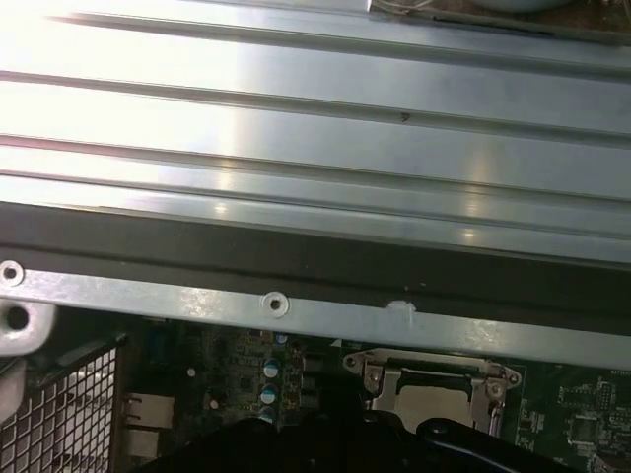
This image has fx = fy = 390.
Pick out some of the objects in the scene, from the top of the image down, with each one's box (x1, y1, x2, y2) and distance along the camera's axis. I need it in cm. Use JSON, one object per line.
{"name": "ribbed metal panel", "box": [0, 1, 631, 263], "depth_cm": 24.4}
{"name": "green circuit board", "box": [136, 321, 631, 473], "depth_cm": 22.6}
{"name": "blue silver capacitor", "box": [263, 359, 280, 378], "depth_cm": 21.8}
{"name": "blue silver capacitor", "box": [259, 384, 278, 405], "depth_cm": 21.9}
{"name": "blue silver capacitor", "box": [258, 406, 275, 425], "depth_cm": 22.0}

